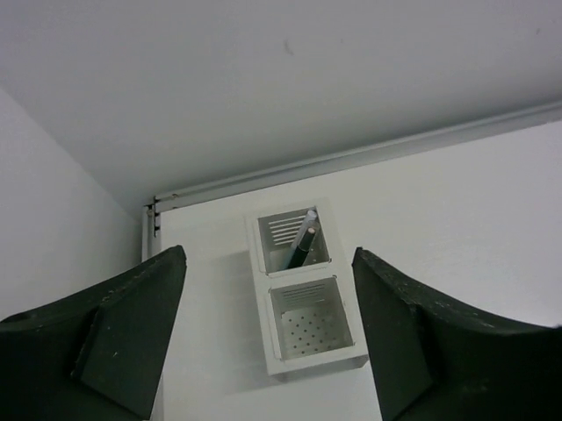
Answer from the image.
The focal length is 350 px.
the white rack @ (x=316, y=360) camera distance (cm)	33.5
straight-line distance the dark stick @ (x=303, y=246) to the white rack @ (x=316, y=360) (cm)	13.9
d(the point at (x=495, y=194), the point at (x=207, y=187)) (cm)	49.2
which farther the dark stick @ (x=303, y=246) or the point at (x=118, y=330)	dark stick @ (x=303, y=246)
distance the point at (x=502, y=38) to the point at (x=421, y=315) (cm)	61.5
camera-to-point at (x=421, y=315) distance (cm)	7.7
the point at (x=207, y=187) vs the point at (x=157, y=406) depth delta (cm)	19.4
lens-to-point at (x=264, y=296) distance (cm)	37.6
